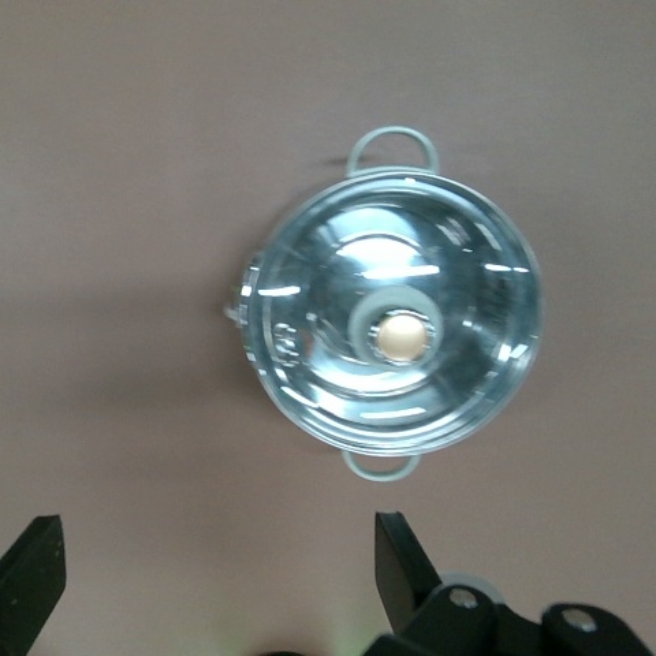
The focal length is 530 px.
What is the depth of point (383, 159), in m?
0.534
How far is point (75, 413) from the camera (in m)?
0.624
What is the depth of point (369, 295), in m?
0.414
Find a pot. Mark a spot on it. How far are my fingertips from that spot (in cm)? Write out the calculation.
Where the fingertips would meet: at (220, 522), depth ≈ 16.4 cm
Pot: at (395, 335), depth ≈ 39.0 cm
Ahead = object depth − fingertip depth = 39.0 − 16.4 = 22.6 cm
Right of the fingertips ≈ 11.5 cm
Down from the fingertips ≈ -5.6 cm
Distance = √(ahead² + right² + down²) = √(22.6² + 11.5² + (-5.6)²) = 26.0 cm
